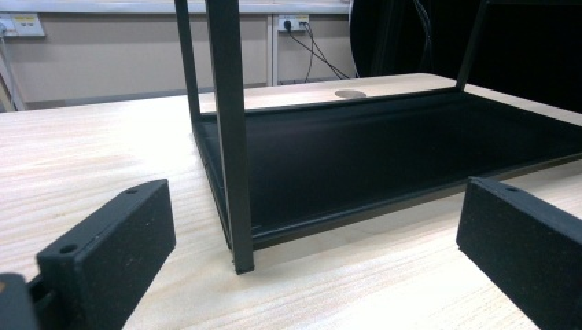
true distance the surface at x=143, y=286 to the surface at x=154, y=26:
146cm.
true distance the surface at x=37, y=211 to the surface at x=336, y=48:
168cm.
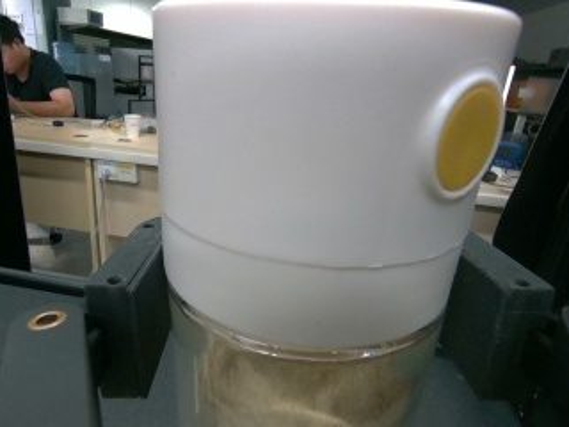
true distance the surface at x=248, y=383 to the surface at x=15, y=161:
149cm.
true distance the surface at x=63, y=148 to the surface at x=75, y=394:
167cm.
